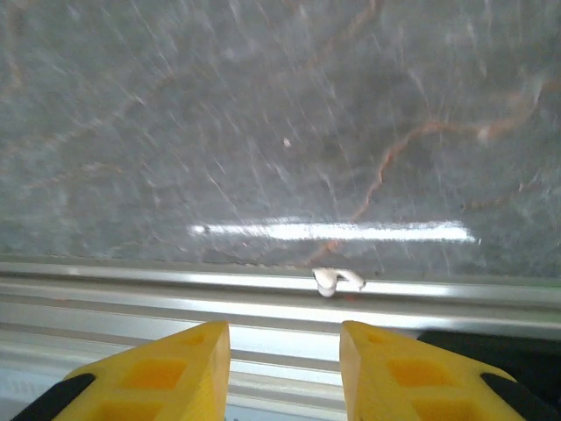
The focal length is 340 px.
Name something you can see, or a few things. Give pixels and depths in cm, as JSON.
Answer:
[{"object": "metal rail", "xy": [131, 294], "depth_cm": 25.3}]

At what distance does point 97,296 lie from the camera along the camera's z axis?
0.265m

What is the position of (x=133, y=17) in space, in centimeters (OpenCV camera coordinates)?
(-8.4, -10.6, 18.9)

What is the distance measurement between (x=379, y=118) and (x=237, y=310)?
15.0 centimetres

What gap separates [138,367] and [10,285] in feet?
0.988

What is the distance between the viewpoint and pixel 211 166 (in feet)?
0.668

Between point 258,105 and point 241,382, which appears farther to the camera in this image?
point 241,382

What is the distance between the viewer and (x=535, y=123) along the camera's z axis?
15.4 cm

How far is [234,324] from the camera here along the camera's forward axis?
0.236 metres

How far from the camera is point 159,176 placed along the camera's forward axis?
216mm

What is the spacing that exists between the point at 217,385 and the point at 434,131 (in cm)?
14.7

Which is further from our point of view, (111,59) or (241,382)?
(241,382)

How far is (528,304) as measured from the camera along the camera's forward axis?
18.2cm

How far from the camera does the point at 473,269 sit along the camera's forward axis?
18.1 centimetres

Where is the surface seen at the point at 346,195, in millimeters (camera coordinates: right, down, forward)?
(34, -7, 187)

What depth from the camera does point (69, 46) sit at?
0.205m

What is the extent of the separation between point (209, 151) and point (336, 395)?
181 mm

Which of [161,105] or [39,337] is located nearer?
[161,105]
